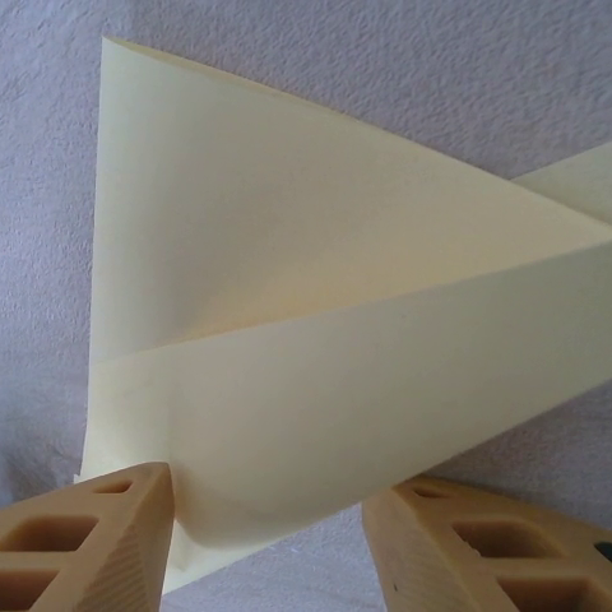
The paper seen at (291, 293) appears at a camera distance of 3 inches.
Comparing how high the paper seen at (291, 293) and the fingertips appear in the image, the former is higher.
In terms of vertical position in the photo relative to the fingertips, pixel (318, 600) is further down.
